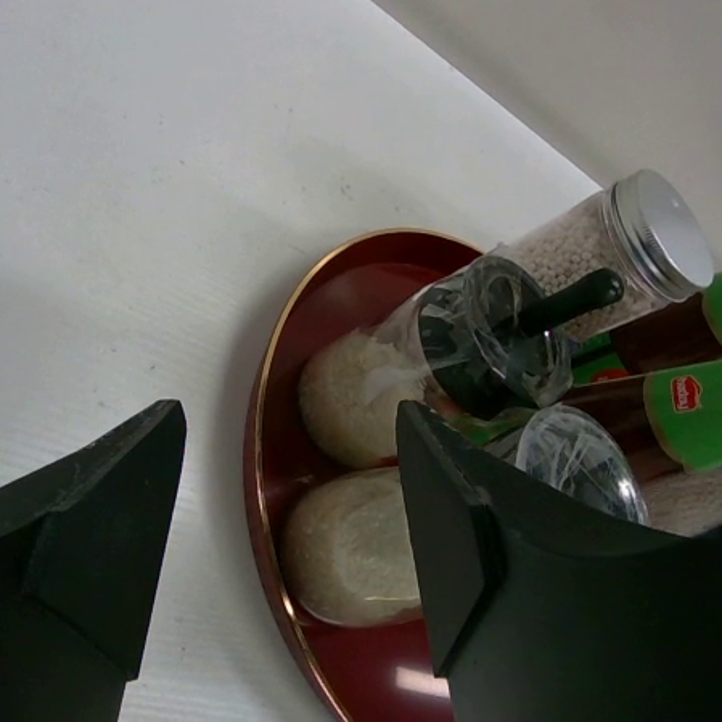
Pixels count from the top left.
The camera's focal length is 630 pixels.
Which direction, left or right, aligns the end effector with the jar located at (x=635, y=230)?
right
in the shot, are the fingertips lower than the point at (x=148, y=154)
yes
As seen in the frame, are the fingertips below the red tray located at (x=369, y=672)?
no
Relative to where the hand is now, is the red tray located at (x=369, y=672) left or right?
right
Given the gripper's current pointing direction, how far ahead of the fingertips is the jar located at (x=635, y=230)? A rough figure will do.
roughly 11 centimeters
